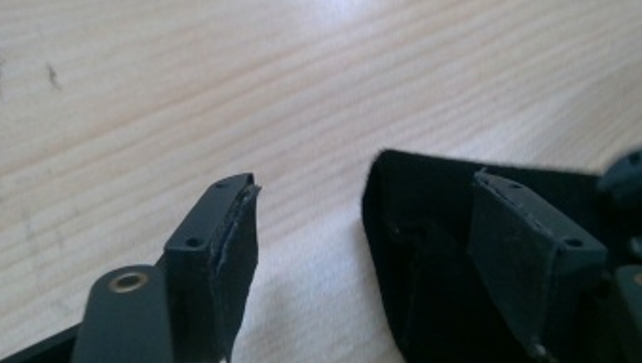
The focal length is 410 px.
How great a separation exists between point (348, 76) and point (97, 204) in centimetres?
11.1

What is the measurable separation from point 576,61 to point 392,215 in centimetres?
14.2

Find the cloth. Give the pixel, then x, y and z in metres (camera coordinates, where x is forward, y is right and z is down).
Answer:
(430, 238), at (0.101, 0.027, 0.014)

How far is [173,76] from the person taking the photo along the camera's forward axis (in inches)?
6.99

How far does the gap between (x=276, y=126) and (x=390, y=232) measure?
7.2 centimetres

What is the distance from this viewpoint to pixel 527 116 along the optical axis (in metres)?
0.17

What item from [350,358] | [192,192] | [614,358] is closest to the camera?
[614,358]

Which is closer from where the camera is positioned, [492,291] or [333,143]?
[492,291]

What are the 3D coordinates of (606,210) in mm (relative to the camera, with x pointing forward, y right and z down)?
(97, 68, 7)

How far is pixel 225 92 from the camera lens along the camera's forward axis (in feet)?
0.57

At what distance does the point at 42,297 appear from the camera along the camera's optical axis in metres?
0.13

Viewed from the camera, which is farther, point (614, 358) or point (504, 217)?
point (504, 217)

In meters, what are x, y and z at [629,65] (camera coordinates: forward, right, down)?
(0.186, 0.140, -0.053)

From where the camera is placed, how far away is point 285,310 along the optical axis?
0.13m

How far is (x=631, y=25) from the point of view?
19.9 centimetres

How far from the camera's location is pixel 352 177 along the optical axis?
0.15 metres

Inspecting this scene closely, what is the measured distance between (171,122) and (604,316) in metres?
0.15

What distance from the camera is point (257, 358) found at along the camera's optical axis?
124mm
